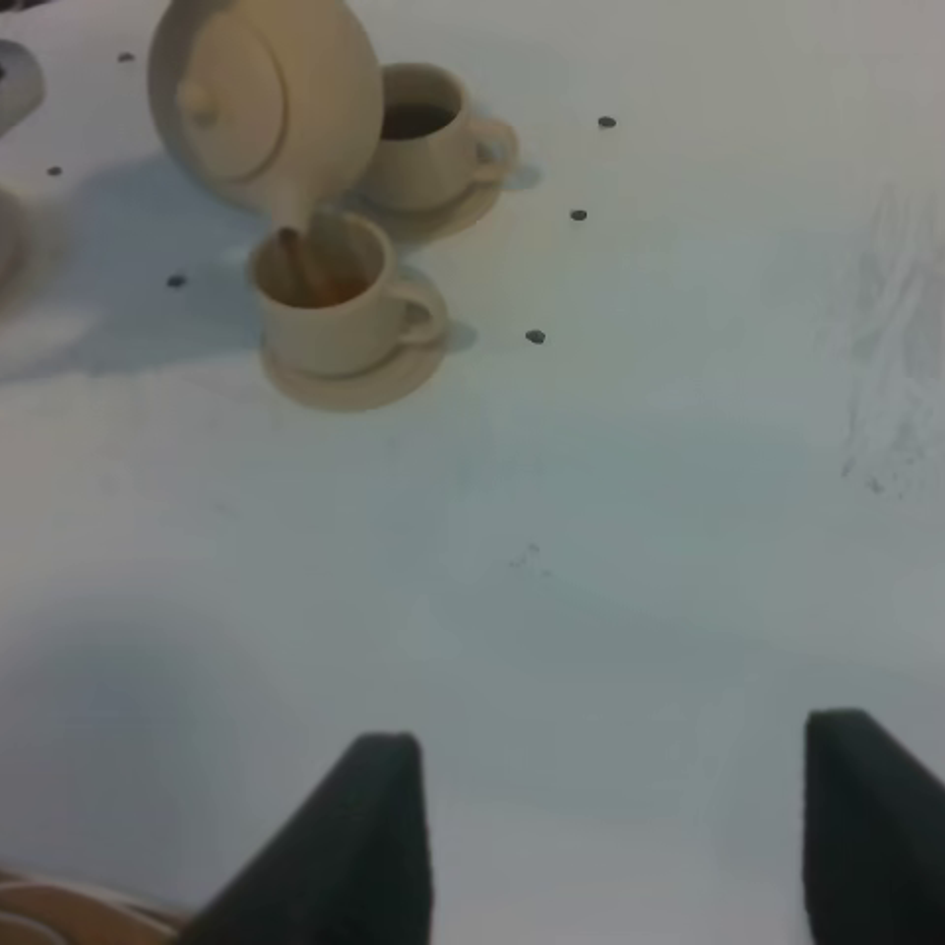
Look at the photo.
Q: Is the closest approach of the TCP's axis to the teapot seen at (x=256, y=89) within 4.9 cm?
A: No
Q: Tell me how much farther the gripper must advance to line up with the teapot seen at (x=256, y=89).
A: ~314 mm
